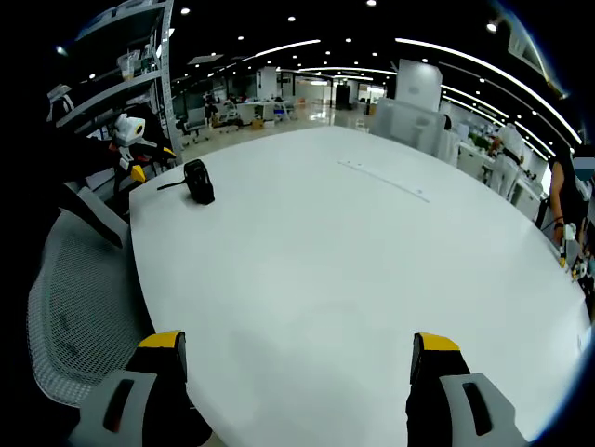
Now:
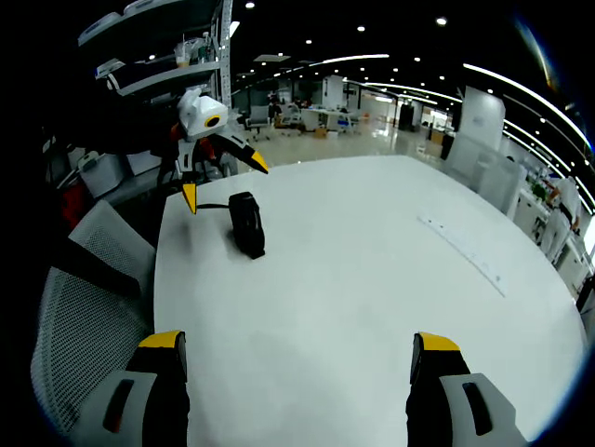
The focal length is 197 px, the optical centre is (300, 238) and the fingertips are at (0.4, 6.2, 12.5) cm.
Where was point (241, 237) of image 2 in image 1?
[196, 193]
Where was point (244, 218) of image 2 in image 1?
[197, 174]
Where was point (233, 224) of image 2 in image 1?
[190, 189]
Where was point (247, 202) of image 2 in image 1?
[197, 165]
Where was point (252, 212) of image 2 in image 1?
[202, 170]
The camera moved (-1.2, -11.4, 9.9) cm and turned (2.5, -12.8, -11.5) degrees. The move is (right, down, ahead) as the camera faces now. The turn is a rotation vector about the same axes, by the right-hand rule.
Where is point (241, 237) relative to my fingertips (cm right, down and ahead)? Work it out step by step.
In image 1: (196, 193)
Lens distortion: too large to triangulate
Depth: about 32.7 cm
Right of the camera: about -10.2 cm
Down from the camera: about -0.1 cm
Offset = (right, down, depth) - fingertips = (-10.2, -0.1, 32.7) - (0.4, 6.2, 12.5) = (-10.6, -6.3, 20.2) cm
Between the fingers? no
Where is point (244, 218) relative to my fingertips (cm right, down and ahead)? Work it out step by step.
In image 1: (197, 174)
Lens distortion: too large to triangulate
Depth: about 31.1 cm
Right of the camera: about -9.1 cm
Down from the camera: about -3.2 cm
Offset = (right, down, depth) - fingertips = (-9.1, -3.2, 31.1) - (0.4, 6.2, 12.5) = (-9.5, -9.4, 18.6) cm
Between the fingers? no
